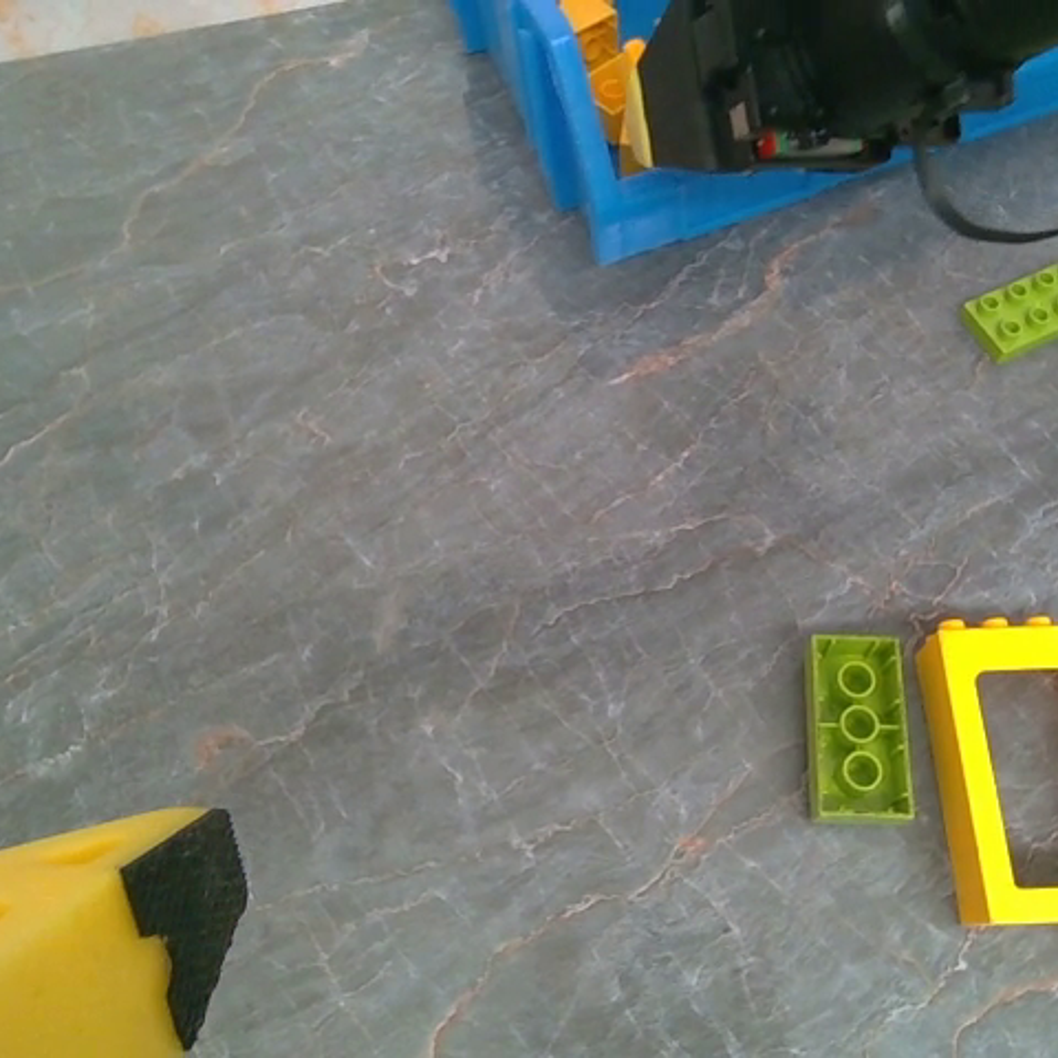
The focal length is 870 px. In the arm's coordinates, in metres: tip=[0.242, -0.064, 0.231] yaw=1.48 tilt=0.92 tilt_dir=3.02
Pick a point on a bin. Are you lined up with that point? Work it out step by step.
Bin: at (684, 208)
Spot straight below the gripper: (647, 932)
Error right in the picture: about 0.016 m
Error up in the picture: about 0.292 m
Picture right, in the arm's axes = (cos(yaw), sin(yaw)) = (cos(1.48), sin(1.48)) = (0.091, 0.996)
Picture up, in the arm's axes = (-sin(yaw), cos(yaw)) = (-0.996, 0.091)
Move = error right * picture right + error up * picture up = 0.016 * (0.091, 0.996) + 0.292 * (-0.996, 0.091) = (-0.289, 0.043) m
Target = tip + move = (0.242, -0.064) + (-0.289, 0.043) = (-0.047, -0.021) m
Length of the move = sqrt((-0.289)^2 + 0.043^2) = 0.292 m
Lined up (within 0.02 m)? 0.292 >= 0.02, so no
